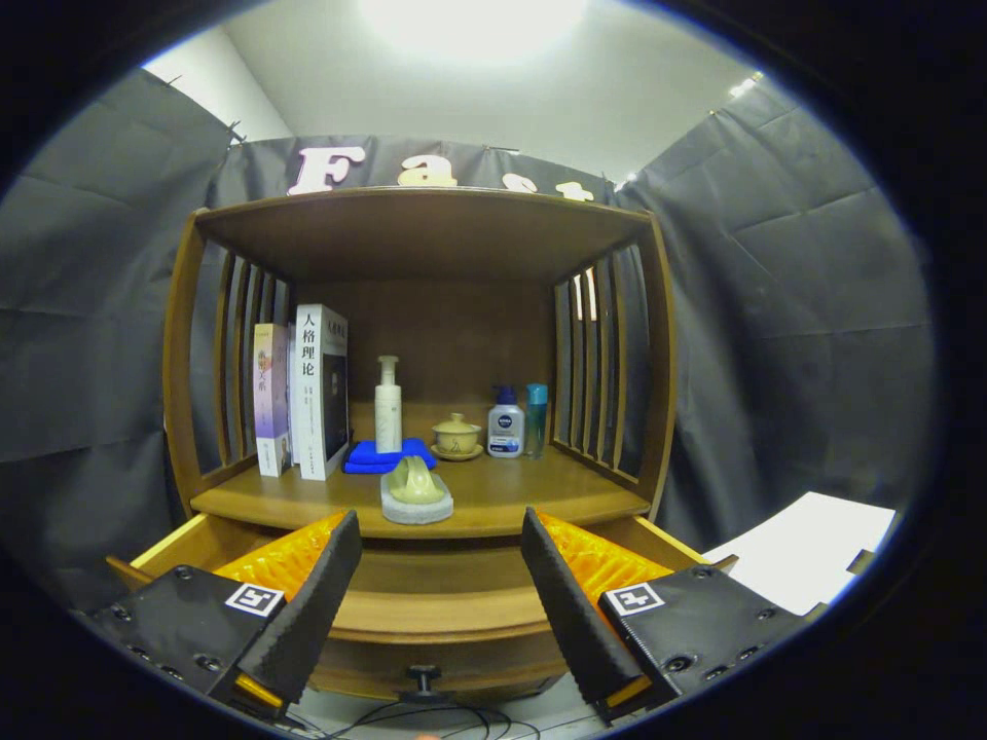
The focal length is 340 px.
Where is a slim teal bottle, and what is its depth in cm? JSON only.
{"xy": [538, 394], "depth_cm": 53.9}
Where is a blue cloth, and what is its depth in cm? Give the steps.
Position in the image: (369, 460)
Opposite edges: (348, 458), (432, 454)
Size in pixels = √((432 − 348)² + (458 − 454)²) = 84 px
Real size ≈ 12.6 cm
Distance from the camera = focal length × real size / size in pixels = 340 × 12.6 / 84 = 51.0 cm
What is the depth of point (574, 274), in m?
0.54
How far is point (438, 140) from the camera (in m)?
1.01
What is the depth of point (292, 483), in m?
0.40
